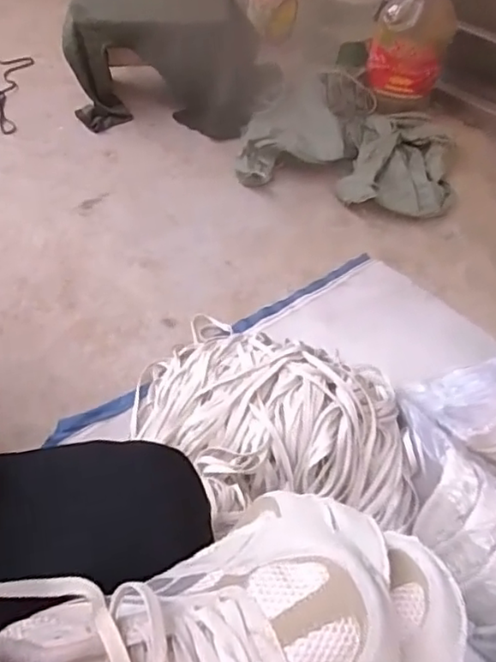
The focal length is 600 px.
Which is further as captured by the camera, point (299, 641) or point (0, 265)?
point (0, 265)

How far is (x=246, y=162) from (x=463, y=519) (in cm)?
73.8

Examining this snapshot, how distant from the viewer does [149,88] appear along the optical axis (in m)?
1.358

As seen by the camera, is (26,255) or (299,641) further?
(26,255)

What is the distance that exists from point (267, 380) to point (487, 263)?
565mm

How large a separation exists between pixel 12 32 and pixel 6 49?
78mm

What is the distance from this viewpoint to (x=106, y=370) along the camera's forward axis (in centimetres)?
90.6

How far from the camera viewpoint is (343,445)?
28.40 inches

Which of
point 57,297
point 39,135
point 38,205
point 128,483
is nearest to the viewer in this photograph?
point 128,483

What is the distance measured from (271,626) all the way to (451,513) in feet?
1.370

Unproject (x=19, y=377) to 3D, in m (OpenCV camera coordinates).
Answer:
(-0.346, 0.068, 0.899)

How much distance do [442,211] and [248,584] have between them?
981 mm

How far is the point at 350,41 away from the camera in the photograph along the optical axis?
133.7cm

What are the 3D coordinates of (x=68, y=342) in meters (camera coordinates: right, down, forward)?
(-0.278, 0.016, 0.920)

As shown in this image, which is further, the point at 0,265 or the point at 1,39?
the point at 1,39

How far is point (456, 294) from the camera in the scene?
104.9 cm

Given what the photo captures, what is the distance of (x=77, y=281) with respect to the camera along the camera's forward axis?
1.003 m

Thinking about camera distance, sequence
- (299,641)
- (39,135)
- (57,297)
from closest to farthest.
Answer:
(299,641), (57,297), (39,135)

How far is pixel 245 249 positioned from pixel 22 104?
2.219 ft

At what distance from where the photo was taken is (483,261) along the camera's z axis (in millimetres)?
1121

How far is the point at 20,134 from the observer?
1232mm

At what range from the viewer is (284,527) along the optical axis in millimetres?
372

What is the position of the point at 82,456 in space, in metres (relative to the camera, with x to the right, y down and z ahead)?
(-0.108, 0.079, 0.397)
